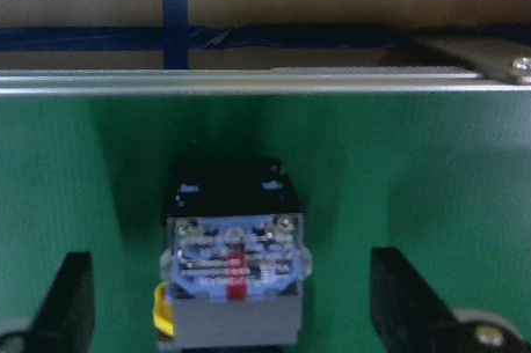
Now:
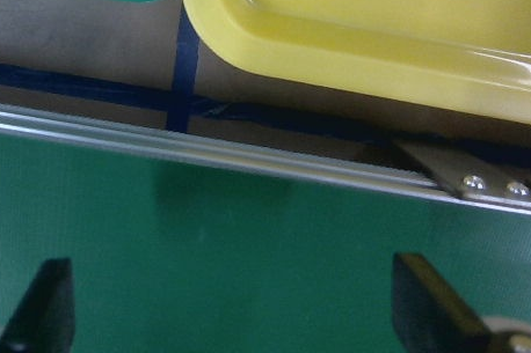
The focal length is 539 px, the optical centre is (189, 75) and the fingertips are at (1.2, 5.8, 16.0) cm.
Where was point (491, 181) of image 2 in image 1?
out of view
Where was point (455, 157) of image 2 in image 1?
[490, 44]
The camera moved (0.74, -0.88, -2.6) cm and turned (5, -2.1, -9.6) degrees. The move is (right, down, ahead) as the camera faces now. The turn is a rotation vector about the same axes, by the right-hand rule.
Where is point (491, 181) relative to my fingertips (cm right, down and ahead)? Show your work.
Match in image 1: out of view, so can't triangulate
Estimated depth ~ 18.2 cm
Right of the camera = (x - centre x) * depth / focal length = (491 - 189) * 18.2 / 539 = 10.2 cm
Down from the camera = (y - centre y) * depth / focal length = (181 - 75) * 18.2 / 539 = 3.6 cm
From the fingertips = (right, down, depth) - fingertips = (10.2, 3.6, 18.2) - (1.2, 5.8, 16.0) = (9.0, -2.2, 2.2) cm
If I closed now, would that point be between the fingertips? no
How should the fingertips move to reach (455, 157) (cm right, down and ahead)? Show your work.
Match in image 1: (490, 44)
Lens distortion: small
Without the rotation = (490, 44) rotated by (-5, 2.1, 9.6) degrees = (514, 144)
Shift in x = 514 - 455 = 59 px
Pixels from centre = 514 - 189 = 325 px
Depth = (focal length * move right - pixels from centre * move ahead) / shift = (539 * 0.74 - 325 * (-2.6)) / 59 = (398.86 - (-845)) / 59 = 1243.86 / 59 = 21.1 cm
Right of the camera = (x - centre x) * depth / focal length = (455 - 189) * 21.1 / 539 = 10.4 cm
Down from the camera = (y - centre y) * depth / focal length = (157 - 75) * 21.1 / 539 = 3.2 cm
From the fingertips = (right, down, depth) - fingertips = (10.4, 3.2, 21.1) - (1.2, 5.8, 16.0) = (9.2, -2.6, 5.1) cm
If I closed now, would that point be between the fingertips? no
